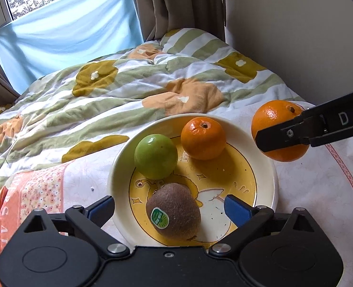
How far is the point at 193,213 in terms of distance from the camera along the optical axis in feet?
0.525

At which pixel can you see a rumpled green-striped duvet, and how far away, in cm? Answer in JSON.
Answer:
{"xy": [115, 97], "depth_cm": 69.0}

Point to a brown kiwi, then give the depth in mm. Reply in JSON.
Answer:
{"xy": [173, 211], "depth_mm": 156}

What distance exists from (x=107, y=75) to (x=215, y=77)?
0.479 meters

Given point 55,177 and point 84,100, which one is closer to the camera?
point 55,177

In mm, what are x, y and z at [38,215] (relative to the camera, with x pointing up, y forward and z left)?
(-39, 70, 77)

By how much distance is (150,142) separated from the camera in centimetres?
20.2

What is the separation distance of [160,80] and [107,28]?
2.762 feet

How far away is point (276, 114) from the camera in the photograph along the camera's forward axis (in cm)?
13.2

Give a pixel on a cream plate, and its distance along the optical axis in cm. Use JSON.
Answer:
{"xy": [266, 163], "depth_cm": 19.8}

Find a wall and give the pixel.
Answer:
(302, 40)

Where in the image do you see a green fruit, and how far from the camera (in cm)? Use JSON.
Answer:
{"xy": [156, 156], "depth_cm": 19.8}

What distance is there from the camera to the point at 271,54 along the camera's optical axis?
84.4 centimetres

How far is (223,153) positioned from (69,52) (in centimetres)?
138.9

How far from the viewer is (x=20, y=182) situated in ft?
0.835

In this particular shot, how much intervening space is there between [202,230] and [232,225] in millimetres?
34

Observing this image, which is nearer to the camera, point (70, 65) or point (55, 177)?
point (55, 177)

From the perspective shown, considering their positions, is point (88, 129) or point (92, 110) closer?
point (88, 129)

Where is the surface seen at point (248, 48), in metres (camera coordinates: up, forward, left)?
(0.648, 1.007, -0.489)

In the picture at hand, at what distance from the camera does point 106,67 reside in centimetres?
74.6

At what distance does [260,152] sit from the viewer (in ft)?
0.686

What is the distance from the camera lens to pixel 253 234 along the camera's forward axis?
70 millimetres
